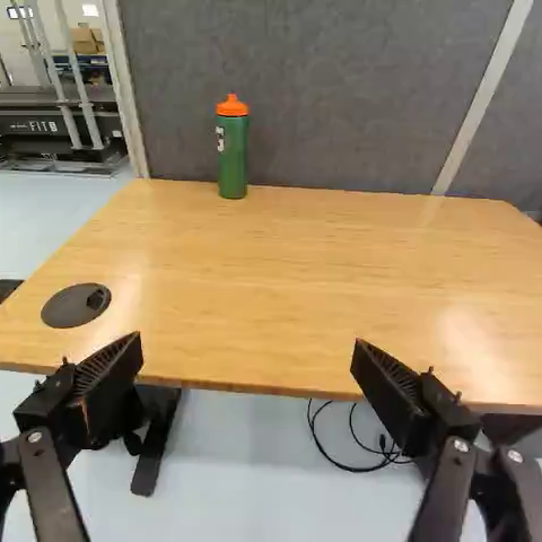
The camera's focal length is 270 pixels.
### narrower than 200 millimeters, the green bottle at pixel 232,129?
Yep

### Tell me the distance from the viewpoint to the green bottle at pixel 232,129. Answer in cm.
It's roughly 58.7 centimeters from the lens.

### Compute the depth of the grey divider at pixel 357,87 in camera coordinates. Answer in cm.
Around 63.0 centimeters.

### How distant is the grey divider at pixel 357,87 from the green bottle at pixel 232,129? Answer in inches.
It comes to 12.7 inches.

